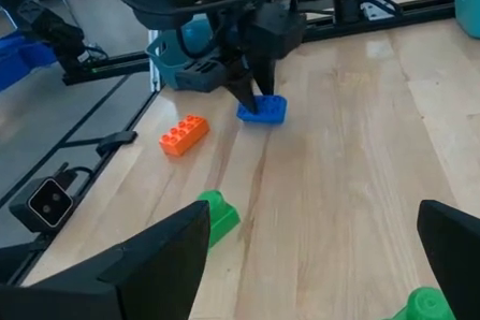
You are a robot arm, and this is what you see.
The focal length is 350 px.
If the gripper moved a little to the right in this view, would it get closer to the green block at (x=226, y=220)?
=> no
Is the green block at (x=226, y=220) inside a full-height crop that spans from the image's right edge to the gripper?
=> no
